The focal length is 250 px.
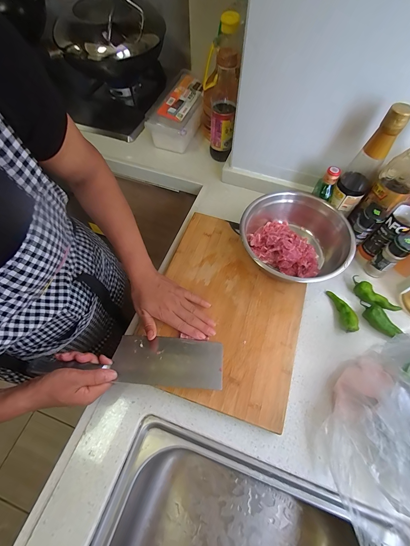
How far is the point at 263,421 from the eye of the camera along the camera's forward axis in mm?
390

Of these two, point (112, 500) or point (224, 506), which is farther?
point (224, 506)

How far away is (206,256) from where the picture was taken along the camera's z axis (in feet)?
1.767

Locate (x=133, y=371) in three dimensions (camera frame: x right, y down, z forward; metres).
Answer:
(-0.114, 0.157, 0.401)

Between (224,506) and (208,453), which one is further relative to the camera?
(224,506)

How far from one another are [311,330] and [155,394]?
0.306 meters

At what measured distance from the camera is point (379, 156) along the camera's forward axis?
1.452 ft

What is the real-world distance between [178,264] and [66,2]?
1113 mm

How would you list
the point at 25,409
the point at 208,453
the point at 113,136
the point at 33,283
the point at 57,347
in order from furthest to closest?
1. the point at 113,136
2. the point at 57,347
3. the point at 208,453
4. the point at 25,409
5. the point at 33,283

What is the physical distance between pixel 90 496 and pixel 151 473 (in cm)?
21.3

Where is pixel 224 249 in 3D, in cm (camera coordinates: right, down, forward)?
(4.2, -5.1, 55.2)

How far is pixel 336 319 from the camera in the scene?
0.486 meters

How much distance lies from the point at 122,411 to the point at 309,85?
0.851m

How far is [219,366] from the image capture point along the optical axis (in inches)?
16.18

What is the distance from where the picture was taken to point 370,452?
33.5 centimetres

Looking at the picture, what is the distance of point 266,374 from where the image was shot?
0.424 metres

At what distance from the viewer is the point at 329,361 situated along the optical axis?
447 mm

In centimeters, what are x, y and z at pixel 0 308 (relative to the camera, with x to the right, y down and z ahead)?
(-20.7, 3.6, 25.6)

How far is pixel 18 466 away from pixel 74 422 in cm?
25.0

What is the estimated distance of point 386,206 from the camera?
488 mm

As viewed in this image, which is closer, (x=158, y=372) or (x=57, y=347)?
(x=158, y=372)

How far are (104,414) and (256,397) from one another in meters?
0.250

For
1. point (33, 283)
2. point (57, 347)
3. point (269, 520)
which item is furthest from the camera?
point (269, 520)
